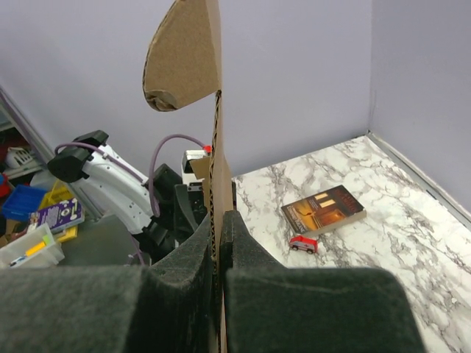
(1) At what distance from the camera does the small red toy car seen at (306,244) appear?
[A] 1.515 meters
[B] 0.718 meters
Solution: [B]
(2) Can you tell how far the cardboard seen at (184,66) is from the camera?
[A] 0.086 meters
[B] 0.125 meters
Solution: [B]
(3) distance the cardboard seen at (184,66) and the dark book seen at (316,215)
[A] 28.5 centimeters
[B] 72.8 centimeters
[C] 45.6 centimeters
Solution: [B]
